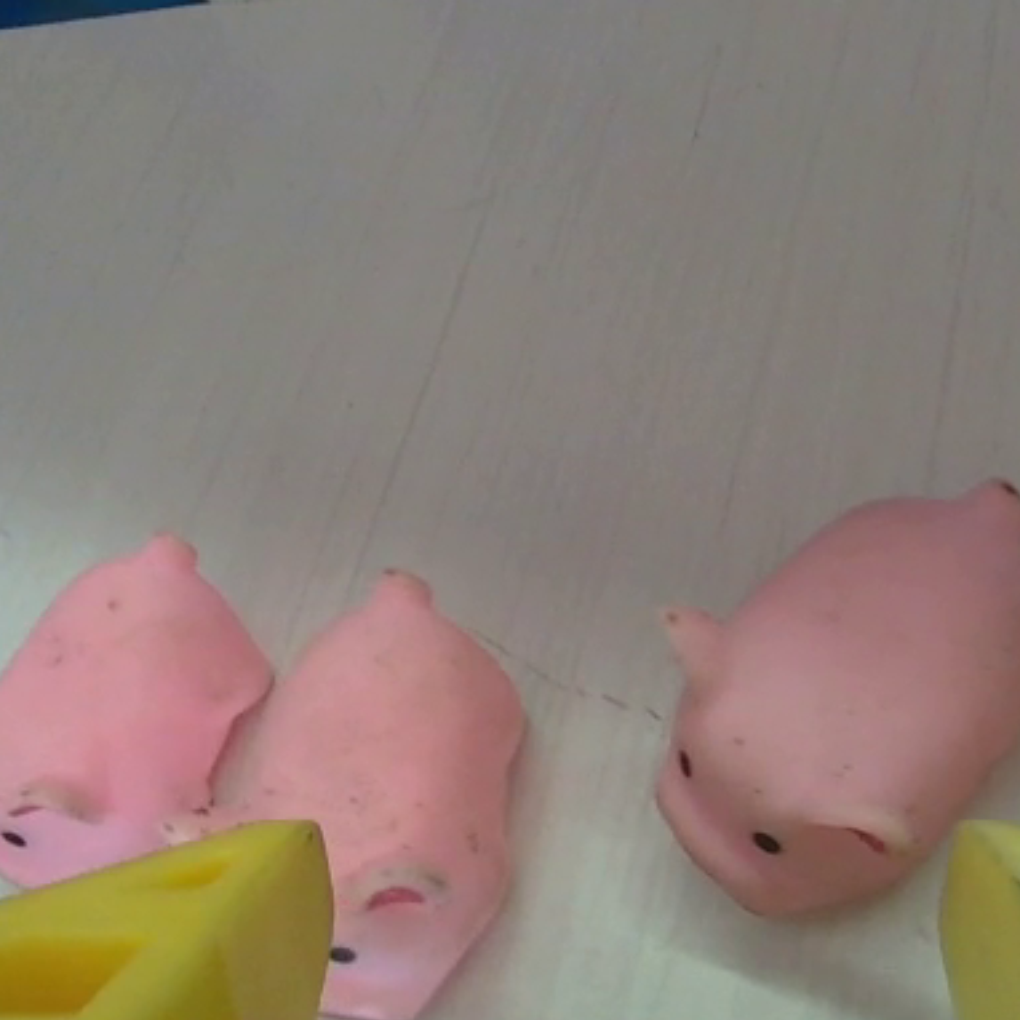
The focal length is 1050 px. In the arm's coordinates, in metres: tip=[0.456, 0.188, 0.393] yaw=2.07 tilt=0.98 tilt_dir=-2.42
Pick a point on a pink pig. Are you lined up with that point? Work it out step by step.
Pink pig: at (855, 700)
Spot straight below the gripper: (715, 912)
Gap right in the image ~ 0.020 m
Gap up in the image ~ 0.016 m
Image right, in the arm's axes = (cos(yaw), sin(yaw)) = (cos(2.07), sin(2.07)) = (-0.479, 0.878)
Image up, in the arm's axes = (-sin(yaw), cos(yaw)) = (-0.878, -0.479)
Move = gap right * image right + gap up * image up = 0.020 * (-0.479, 0.878) + 0.016 * (-0.878, -0.479) = (-0.024, 0.010) m
New position = tip + move = (0.456, 0.188) + (-0.024, 0.010) = (0.432, 0.198) m
Distance to move = sqrt((-0.024)**2 + 0.010**2) = 0.026 m
Lined up (within 0.02 m)? 0.026 >= 0.02, so no
